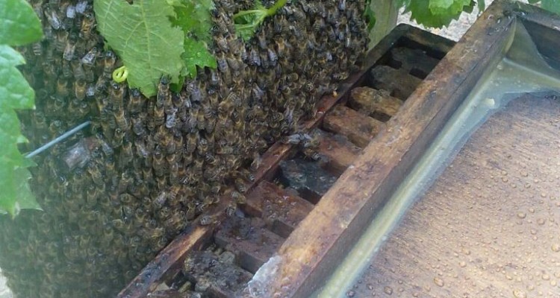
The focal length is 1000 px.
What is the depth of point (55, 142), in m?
0.785
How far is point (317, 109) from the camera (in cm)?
102.3
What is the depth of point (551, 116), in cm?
96.2
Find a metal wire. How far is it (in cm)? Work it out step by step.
Pixel: (57, 139)
Edges: (25, 156), (90, 121)
Size in pixels = √((90 − 25)² + (156 − 121)²) = 74 px
True size ≈ 5.7 cm
Depth = focal length × true size ÷ size in pixels = 1000 × 5.7 ÷ 74 = 77.0 cm
